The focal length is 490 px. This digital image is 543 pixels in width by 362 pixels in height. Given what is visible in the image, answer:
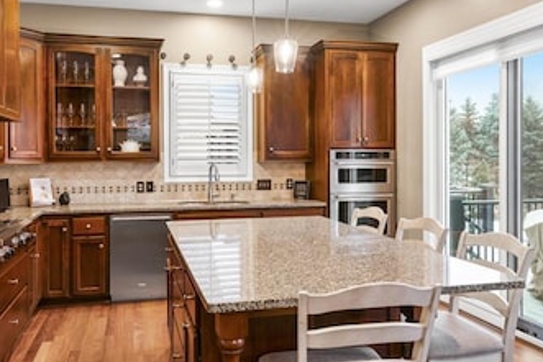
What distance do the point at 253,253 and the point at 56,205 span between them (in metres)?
3.17

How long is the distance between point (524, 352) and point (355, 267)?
7.13ft

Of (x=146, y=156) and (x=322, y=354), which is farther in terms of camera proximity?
(x=146, y=156)

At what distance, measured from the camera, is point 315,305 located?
1.45m

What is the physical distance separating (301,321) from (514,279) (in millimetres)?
993

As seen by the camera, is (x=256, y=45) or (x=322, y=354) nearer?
(x=322, y=354)

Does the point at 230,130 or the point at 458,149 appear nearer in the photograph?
the point at 458,149

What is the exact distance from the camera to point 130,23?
4.97 metres

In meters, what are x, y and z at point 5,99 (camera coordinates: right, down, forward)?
(-1.68, -0.52, 2.96)

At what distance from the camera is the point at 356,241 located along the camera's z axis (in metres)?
2.68

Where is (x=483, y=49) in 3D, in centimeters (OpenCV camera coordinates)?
(170, -107, 397)

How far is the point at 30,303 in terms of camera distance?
382cm

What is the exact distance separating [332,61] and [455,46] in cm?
121

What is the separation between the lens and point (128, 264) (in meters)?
4.48

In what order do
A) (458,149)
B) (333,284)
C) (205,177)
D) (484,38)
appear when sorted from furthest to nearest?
(205,177) → (458,149) → (484,38) → (333,284)

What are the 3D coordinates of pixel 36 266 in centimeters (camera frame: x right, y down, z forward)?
(-199, 71, 407)

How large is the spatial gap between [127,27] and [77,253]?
7.75ft

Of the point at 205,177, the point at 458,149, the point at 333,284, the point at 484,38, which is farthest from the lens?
the point at 205,177

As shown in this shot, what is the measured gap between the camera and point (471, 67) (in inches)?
162

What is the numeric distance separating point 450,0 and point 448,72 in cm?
62

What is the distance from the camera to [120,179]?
5068 mm

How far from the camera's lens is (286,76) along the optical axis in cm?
513

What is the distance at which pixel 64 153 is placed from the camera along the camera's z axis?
15.3 ft
